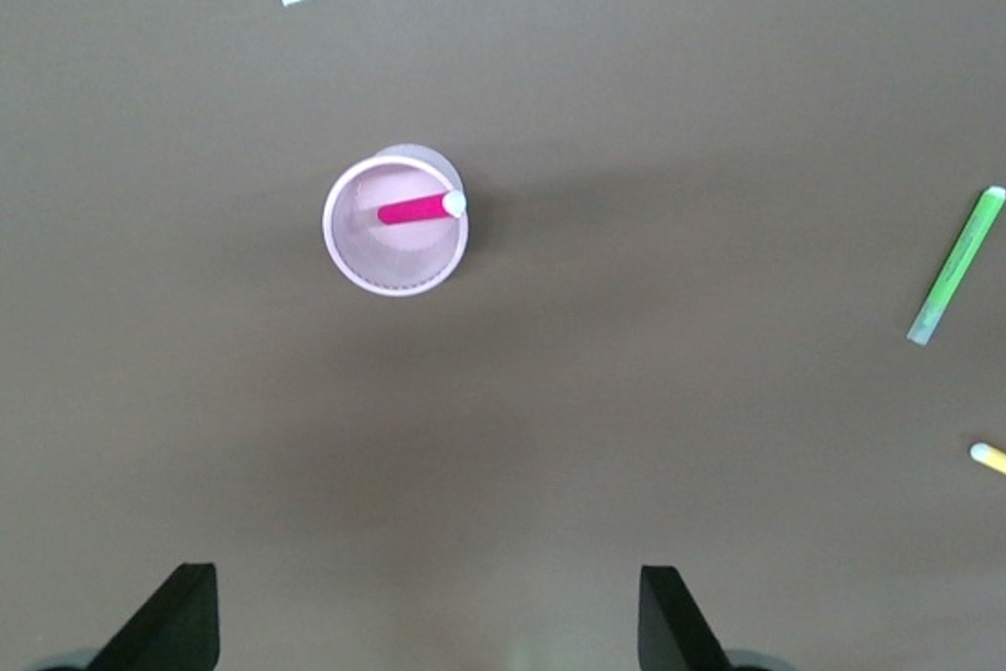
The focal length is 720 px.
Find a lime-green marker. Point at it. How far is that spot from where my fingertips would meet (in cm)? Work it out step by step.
Where the fingertips would meet: pixel (432, 578), depth ≈ 16.4 cm
Lime-green marker: pixel (994, 198), depth ≈ 53.3 cm
Forward = object depth - fingertip depth = 53.3 - 16.4 = 36.9 cm
Right of the fingertips ≈ 40.0 cm
Down from the fingertips ≈ -14.5 cm
Total distance = √(forward² + right² + down²) = √(36.9² + 40.0² + (-14.5)²) = 56.3 cm
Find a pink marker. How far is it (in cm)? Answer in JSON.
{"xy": [448, 203], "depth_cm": 42.9}
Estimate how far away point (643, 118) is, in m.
0.522
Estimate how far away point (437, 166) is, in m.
0.464
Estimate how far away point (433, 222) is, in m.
0.543
